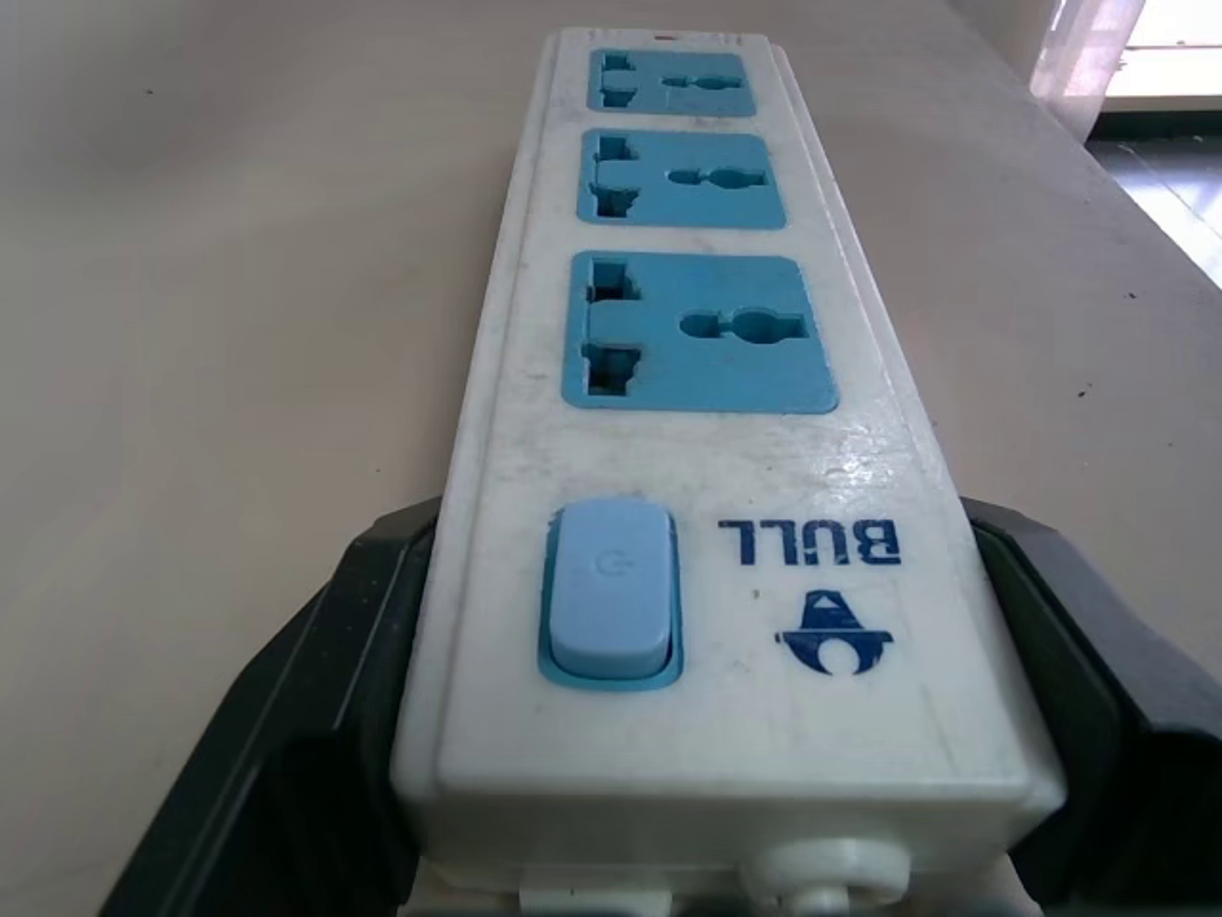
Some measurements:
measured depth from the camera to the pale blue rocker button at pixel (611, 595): 7cm
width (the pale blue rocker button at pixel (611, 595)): 1cm
